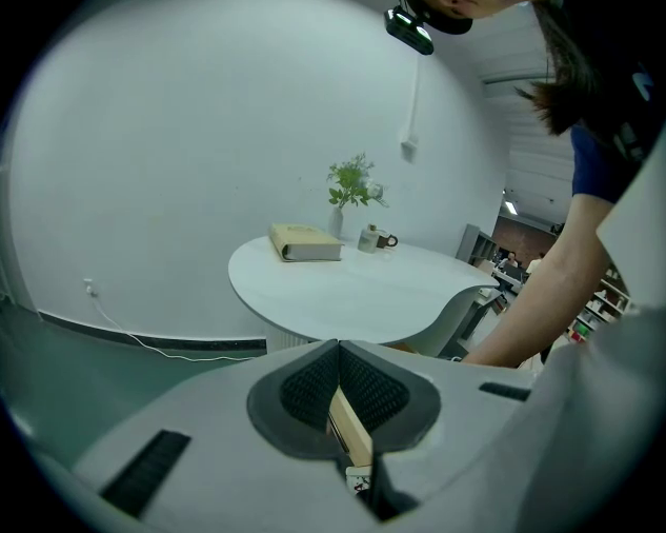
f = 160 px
The small plant — depth? Reply in plain English.

Looks like 52.4 cm.

